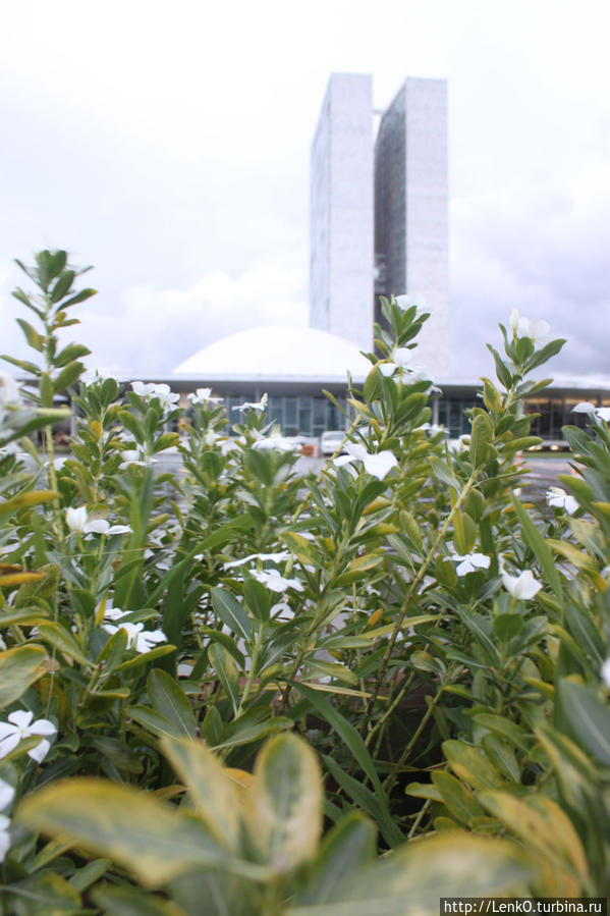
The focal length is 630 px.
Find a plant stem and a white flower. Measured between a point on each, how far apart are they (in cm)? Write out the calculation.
Plant stem: pixel (411, 593), depth ≈ 43.2 cm
White flower: pixel (368, 460), depth ≈ 41.4 cm
Gap across the image ≈ 9.7 cm
Depth gap = 43.2 − 41.4 = 1.8 cm
Straight-line distance = √(gap across the image² + depth gap²) = √(9.7² + 1.8²) = 9.9 cm
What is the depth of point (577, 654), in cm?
39.2
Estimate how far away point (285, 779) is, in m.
0.372
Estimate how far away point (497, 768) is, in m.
0.407
